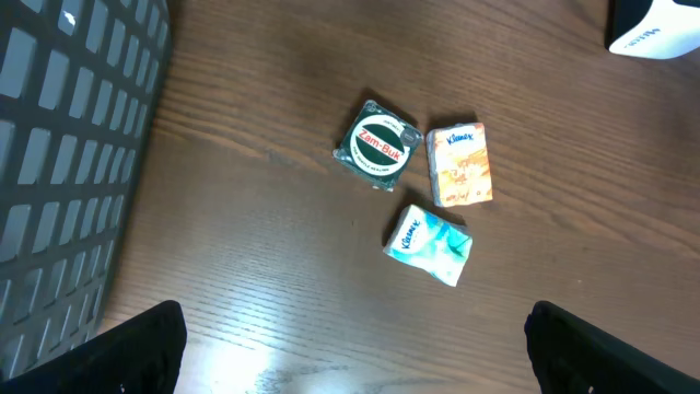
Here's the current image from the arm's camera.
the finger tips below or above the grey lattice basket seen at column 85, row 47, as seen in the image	below
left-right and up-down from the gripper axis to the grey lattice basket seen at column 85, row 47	13 cm to the left / 6 cm up
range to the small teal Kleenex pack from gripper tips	24 cm
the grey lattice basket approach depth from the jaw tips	12 cm
